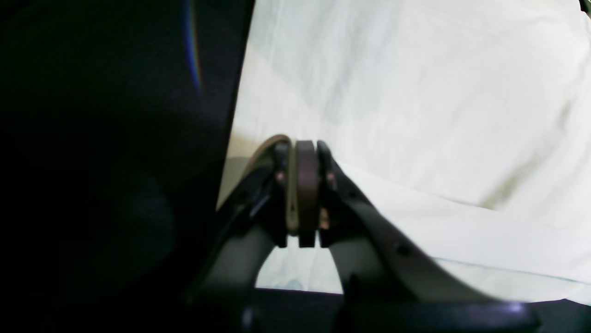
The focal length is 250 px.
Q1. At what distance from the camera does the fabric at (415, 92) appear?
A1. 20.5 cm

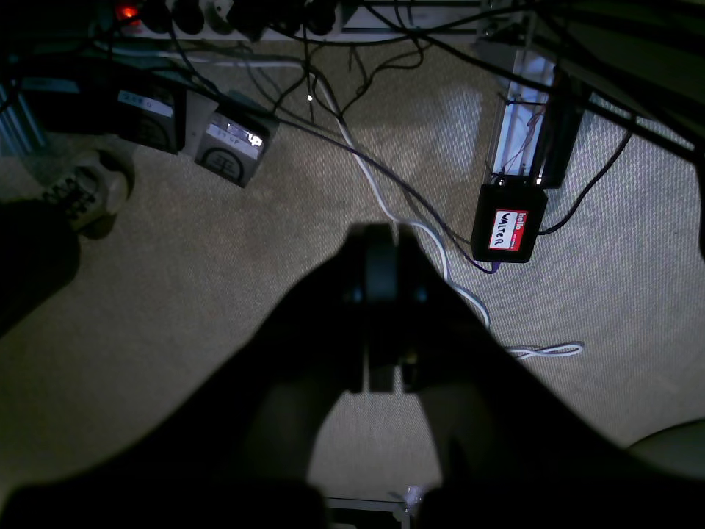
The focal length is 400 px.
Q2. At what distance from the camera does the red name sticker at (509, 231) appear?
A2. 70.4 cm

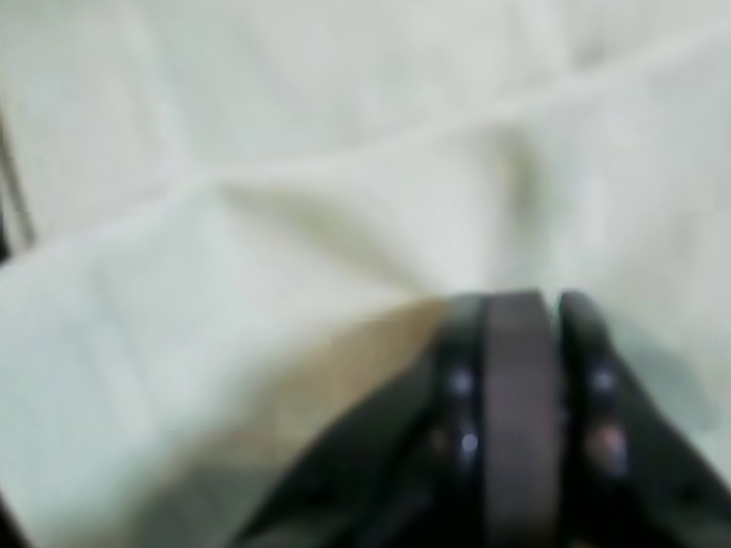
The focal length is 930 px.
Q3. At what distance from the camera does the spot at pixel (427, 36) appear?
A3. 12.5 cm

